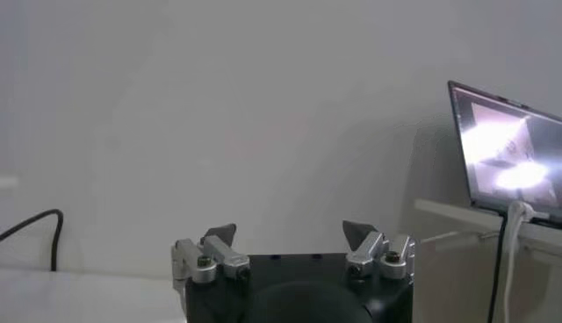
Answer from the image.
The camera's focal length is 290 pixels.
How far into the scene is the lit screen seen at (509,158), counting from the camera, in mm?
Looks like 581 millimetres.
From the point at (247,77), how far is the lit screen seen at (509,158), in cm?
They're about 54.8 centimetres apart.
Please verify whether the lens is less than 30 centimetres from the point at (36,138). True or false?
False
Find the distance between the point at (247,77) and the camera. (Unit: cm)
Close to 53.0 centimetres.
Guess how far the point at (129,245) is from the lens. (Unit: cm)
It's 50.0 centimetres away.
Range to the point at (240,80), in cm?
Looks like 52.7 centimetres.
